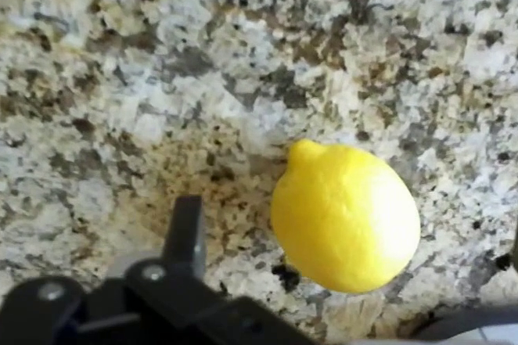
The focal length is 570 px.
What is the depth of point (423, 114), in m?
0.26
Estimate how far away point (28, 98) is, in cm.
24.1
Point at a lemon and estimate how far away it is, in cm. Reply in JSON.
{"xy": [343, 215], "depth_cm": 21.7}
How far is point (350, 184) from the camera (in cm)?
22.0
